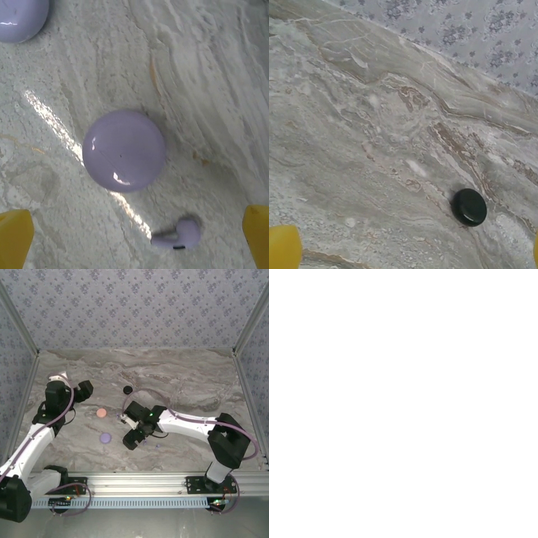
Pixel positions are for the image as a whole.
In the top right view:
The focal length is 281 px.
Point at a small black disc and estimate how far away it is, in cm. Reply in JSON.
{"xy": [468, 207], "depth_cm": 35.2}
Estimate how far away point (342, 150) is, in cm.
33.1
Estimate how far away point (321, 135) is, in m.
0.327
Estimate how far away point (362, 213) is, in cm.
30.4
